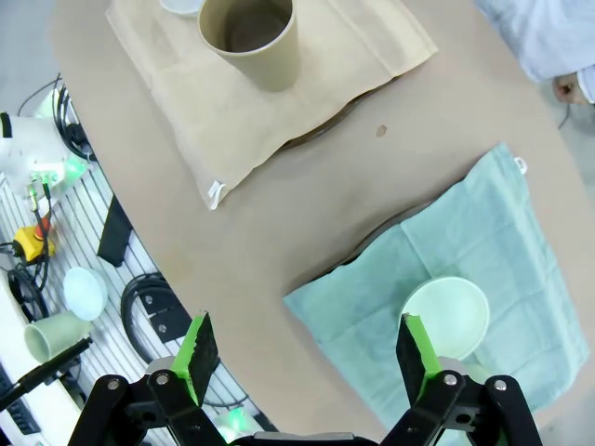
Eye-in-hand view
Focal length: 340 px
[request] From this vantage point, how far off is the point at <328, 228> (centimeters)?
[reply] ~42 centimeters
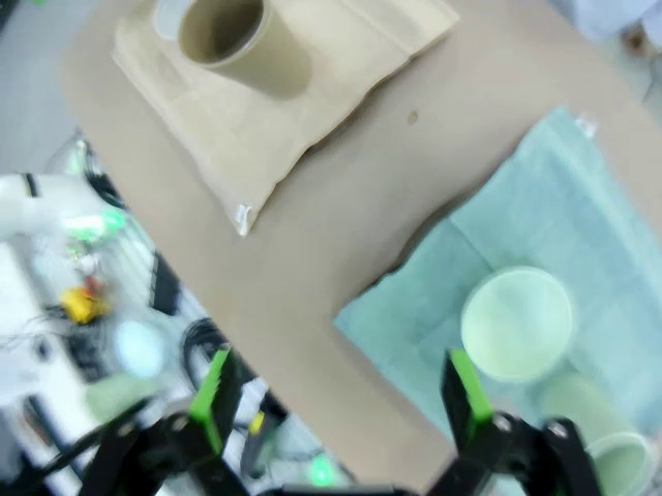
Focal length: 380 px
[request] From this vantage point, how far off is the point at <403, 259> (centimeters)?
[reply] ~40 centimeters
